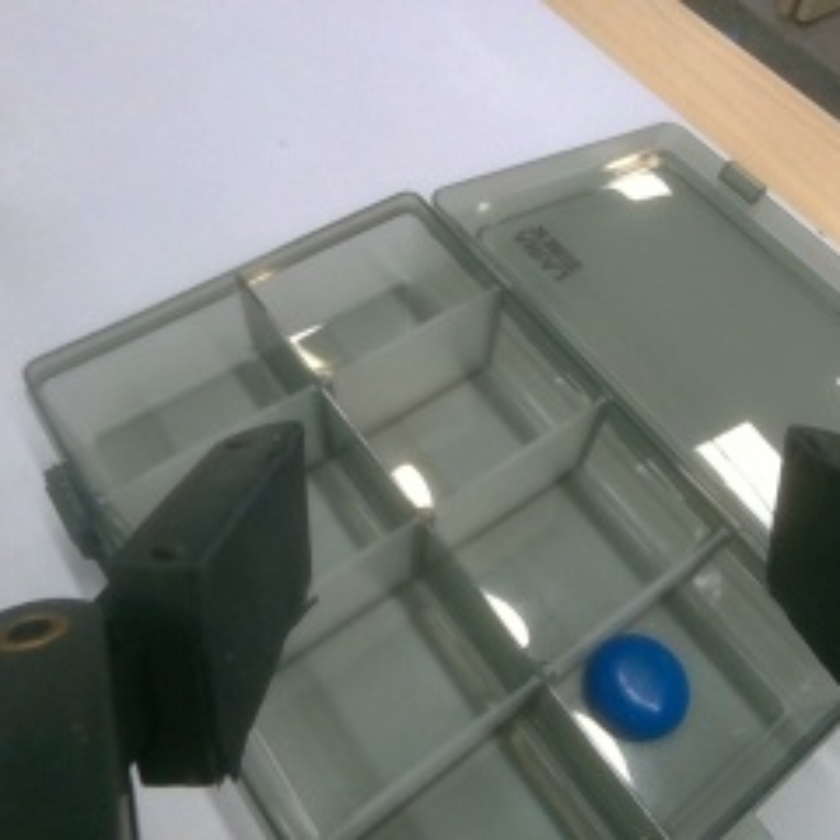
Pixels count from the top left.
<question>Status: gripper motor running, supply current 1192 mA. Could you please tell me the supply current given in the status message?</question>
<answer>1192 mA</answer>
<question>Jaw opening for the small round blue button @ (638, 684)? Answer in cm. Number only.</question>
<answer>2.9</answer>
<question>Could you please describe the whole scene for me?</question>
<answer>An open, see-through grey plastic organizer box with several compartments lies on a white surface, with its lid folded back. A round, glossy blue object sits in one of the compartments, and the others in view look empty. Dark gripper fingers reach in from the left and right edges.</answer>
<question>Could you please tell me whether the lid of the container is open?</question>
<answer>Yes, the lid is open.</answer>
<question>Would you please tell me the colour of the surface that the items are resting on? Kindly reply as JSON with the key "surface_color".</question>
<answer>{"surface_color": "white"}</answer>
